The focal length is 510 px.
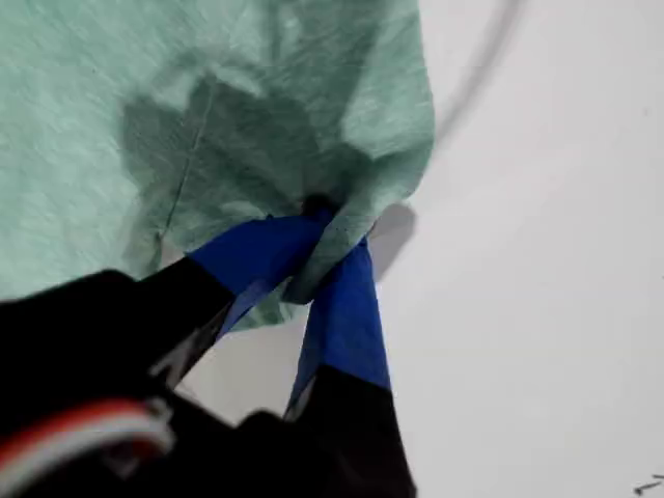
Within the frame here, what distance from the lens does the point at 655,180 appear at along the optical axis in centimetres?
17.9

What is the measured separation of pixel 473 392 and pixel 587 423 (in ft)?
0.178

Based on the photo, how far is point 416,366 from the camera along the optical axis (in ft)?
0.786

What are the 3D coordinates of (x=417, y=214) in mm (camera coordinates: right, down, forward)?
(35, -14, 201)

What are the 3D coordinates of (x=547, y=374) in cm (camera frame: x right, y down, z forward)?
(9.8, 5.6, 22.9)

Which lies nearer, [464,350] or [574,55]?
[574,55]

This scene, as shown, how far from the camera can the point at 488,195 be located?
0.192 metres

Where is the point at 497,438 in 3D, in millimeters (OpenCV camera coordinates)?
(83, 94, 254)

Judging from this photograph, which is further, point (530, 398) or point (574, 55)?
point (530, 398)

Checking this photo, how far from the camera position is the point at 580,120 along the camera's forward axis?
0.174m

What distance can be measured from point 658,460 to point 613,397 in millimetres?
47

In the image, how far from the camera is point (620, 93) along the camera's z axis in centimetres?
16.7

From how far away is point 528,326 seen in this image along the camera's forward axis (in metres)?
0.218

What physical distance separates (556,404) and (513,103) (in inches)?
5.63

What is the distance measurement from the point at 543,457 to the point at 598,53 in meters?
0.191

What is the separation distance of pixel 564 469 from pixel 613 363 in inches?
2.81

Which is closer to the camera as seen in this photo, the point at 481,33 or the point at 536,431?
the point at 481,33

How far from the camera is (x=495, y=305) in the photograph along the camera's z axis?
21.6 cm

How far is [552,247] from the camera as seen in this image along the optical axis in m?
0.198

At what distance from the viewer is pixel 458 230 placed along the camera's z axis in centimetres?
20.2
